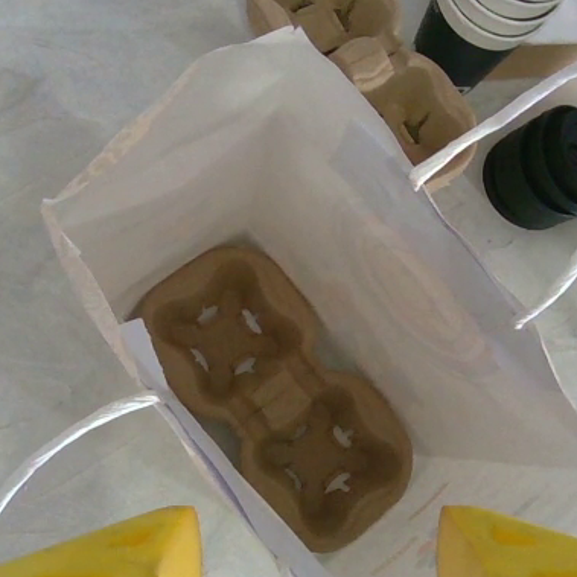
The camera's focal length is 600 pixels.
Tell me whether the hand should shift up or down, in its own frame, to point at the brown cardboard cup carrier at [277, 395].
down
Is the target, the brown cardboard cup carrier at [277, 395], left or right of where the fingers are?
left
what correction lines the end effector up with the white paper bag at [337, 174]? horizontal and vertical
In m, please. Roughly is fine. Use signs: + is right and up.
[0.01, 0.01]
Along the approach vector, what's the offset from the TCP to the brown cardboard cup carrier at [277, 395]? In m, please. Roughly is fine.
0.28
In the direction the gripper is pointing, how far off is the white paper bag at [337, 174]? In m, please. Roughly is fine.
0.19
